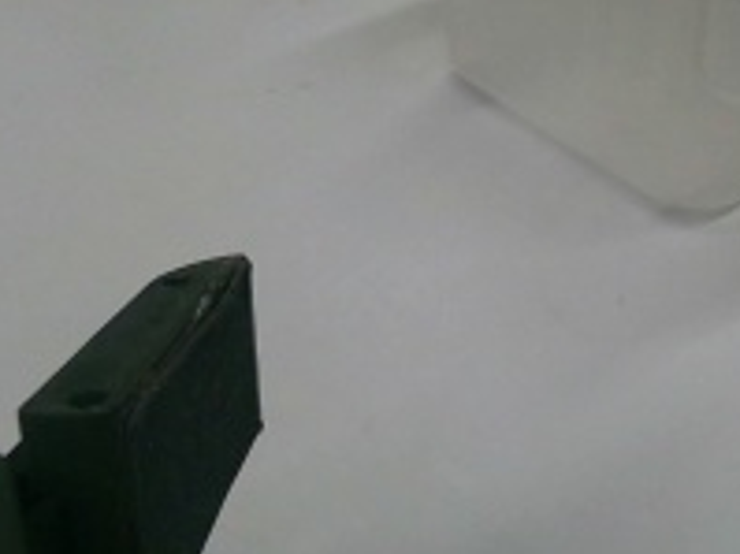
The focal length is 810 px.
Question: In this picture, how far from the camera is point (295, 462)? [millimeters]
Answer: 200

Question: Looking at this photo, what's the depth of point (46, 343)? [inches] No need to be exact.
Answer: 9

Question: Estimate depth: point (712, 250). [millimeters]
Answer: 237

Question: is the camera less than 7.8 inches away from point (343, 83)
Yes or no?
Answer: no

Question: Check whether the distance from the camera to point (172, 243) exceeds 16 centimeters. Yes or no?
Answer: yes

